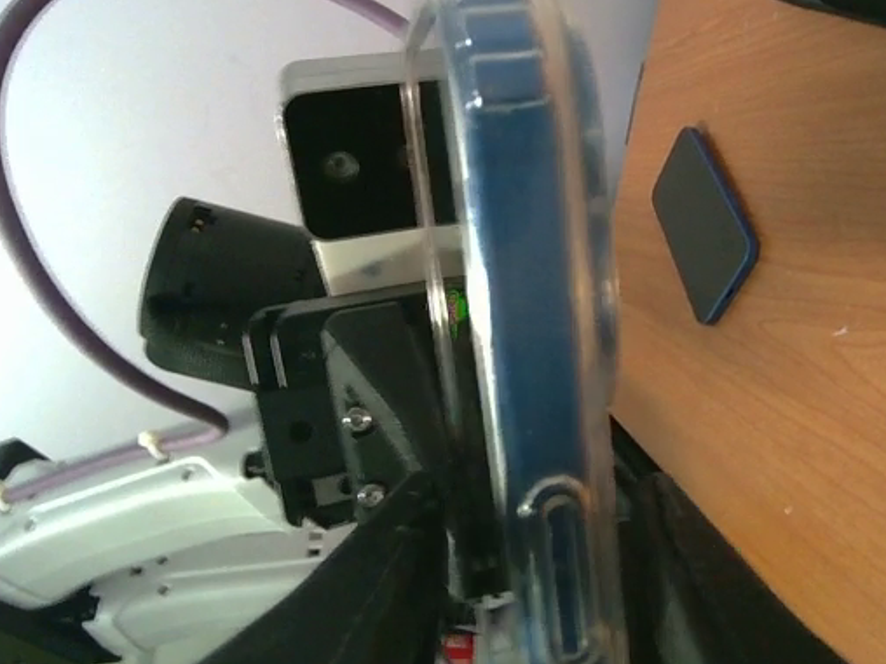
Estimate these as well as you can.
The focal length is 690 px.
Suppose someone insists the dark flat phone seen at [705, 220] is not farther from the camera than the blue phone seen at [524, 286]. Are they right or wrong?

Wrong.

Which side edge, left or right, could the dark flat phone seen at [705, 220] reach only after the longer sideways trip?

Left.

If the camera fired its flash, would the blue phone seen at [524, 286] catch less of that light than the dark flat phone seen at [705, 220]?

No.

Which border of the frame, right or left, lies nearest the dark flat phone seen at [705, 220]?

Right.

